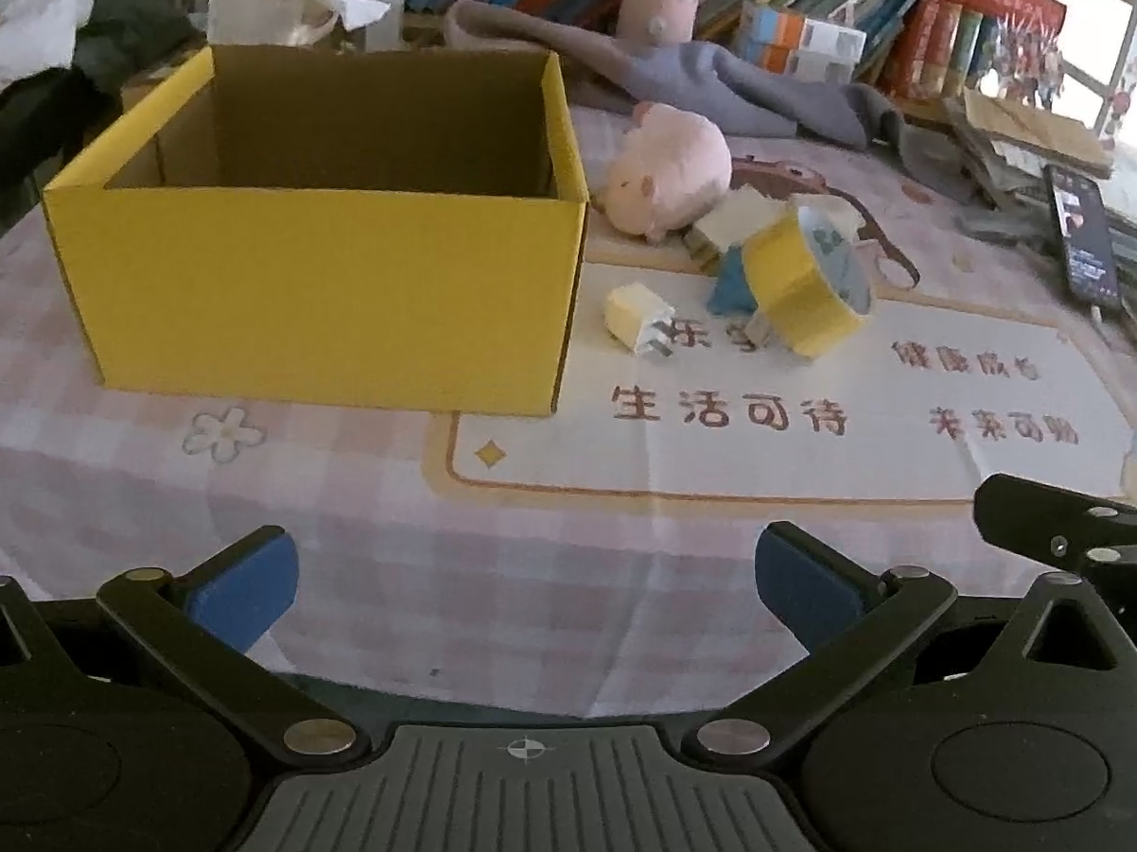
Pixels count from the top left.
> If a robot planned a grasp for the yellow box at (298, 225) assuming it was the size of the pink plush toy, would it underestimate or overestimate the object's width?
underestimate
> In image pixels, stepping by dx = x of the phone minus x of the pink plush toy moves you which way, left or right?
right
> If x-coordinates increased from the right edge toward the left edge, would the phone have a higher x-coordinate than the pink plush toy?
no
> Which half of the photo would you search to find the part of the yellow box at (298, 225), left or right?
left
